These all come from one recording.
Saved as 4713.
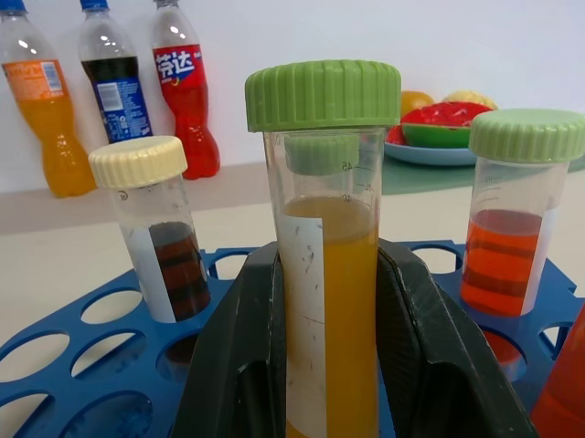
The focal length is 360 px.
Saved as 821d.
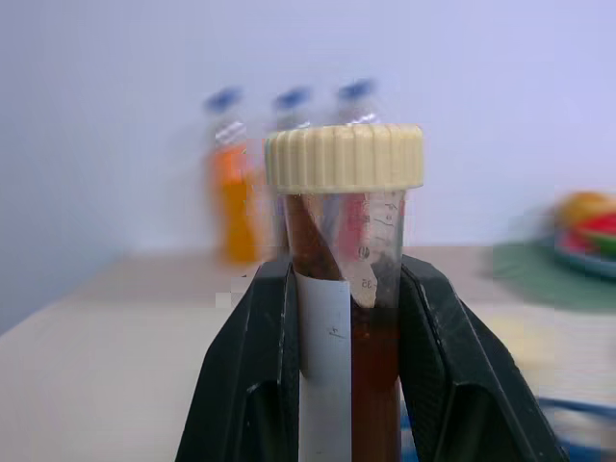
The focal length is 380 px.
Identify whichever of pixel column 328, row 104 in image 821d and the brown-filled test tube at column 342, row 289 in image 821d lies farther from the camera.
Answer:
Pixel column 328, row 104 in image 821d
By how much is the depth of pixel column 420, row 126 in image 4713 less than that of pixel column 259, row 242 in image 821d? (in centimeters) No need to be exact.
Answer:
14 cm
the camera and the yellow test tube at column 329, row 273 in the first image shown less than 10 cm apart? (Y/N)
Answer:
Y
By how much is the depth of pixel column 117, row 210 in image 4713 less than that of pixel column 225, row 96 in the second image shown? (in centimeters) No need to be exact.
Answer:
40 cm
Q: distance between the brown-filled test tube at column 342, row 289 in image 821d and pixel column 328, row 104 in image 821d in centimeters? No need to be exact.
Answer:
49 cm
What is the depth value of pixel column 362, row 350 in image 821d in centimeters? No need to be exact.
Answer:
8 cm
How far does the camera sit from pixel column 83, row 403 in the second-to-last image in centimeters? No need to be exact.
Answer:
12 cm
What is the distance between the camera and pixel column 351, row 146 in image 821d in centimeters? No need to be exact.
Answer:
7 cm
